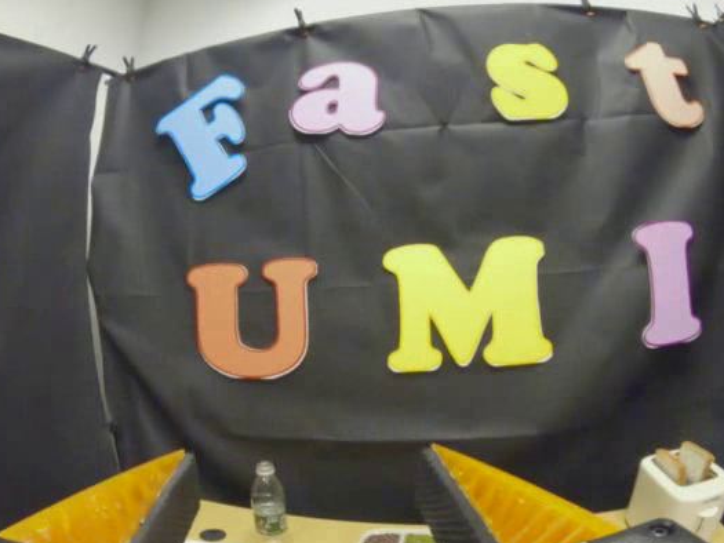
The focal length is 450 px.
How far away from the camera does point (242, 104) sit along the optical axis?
42.05 inches

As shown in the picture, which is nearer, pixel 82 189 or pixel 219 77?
pixel 82 189

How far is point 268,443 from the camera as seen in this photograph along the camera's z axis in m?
0.934

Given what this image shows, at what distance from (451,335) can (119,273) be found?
2.611 feet

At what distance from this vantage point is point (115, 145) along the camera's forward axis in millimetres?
995

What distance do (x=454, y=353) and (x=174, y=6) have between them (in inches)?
75.97

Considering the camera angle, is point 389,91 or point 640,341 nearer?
point 640,341

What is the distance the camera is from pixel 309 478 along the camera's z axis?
908mm

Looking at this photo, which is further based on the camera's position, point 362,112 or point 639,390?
point 362,112

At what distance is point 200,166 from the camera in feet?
3.344

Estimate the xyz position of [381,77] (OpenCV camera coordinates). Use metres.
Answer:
(0.063, -0.547, 1.017)

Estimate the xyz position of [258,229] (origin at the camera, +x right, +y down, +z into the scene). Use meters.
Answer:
(-0.238, -0.112, 1.010)

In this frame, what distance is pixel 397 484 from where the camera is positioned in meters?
0.878

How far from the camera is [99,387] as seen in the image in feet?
3.120

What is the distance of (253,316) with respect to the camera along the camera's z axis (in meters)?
0.985

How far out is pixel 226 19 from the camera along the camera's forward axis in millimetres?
1437

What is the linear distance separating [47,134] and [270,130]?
0.588 meters

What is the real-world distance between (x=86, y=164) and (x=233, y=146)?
1.297ft

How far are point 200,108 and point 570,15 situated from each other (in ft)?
3.540

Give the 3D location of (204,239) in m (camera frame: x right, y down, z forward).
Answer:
(-0.377, -0.091, 1.023)

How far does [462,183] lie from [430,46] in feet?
1.438
